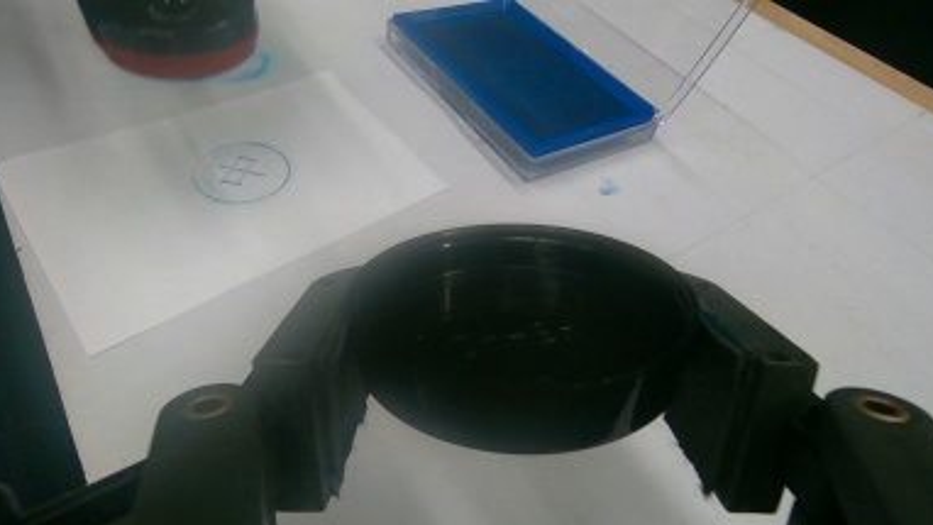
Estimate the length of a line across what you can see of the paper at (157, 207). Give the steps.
Physical span ≈ 14.9 cm
Opposite edges: (43, 261), (365, 109)
Apparent span = √((365 − 43)² + (261 − 109)²) = 356 px
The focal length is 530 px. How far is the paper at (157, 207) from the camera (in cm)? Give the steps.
Distance from the camera = focal length × physical span / apparent span = 530 × 14.9 / 356 = 22.2 cm
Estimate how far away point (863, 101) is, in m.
0.350
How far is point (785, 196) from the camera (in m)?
0.272
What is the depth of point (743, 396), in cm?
7.6
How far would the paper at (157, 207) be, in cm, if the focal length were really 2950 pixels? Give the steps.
Distance from the camera = focal length × physical span / apparent span = 2950 × 14.9 / 356 = 123.5 cm
